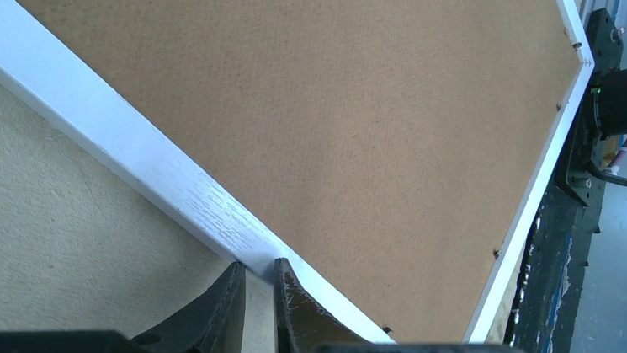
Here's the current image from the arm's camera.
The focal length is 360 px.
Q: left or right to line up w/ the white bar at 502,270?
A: right
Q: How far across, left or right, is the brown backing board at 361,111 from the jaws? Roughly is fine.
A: right 5 centimeters
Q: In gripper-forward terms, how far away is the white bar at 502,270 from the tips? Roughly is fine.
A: 7 centimeters
